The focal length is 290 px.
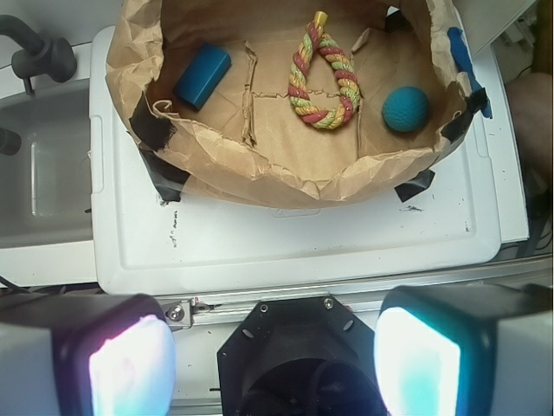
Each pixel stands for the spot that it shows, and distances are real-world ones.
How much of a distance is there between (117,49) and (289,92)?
0.157m

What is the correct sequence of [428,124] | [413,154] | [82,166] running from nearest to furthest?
[413,154]
[428,124]
[82,166]

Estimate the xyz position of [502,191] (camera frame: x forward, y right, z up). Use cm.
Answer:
(27.9, 24.9, 2.1)

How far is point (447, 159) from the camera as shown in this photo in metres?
0.283

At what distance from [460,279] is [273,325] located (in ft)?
0.631

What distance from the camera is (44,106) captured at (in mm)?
311

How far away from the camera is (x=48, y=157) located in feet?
1.026

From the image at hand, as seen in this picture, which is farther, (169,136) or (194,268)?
(194,268)

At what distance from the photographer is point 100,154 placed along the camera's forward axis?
0.959ft

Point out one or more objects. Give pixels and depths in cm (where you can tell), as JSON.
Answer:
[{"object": "rope ring", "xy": [323, 81]}, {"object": "blue block", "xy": [203, 74], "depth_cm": 28.1}, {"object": "paper bag", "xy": [286, 178], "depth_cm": 16.0}]

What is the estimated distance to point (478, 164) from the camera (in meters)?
0.281

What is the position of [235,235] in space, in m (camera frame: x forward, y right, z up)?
(0.285, -0.027, -0.023)

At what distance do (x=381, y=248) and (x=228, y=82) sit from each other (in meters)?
0.228

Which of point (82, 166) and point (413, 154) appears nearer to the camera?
point (413, 154)

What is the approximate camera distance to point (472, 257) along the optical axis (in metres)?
0.275

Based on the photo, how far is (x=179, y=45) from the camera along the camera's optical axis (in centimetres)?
29.4

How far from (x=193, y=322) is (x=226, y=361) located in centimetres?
4.9

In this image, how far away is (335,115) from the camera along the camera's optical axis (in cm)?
26.7
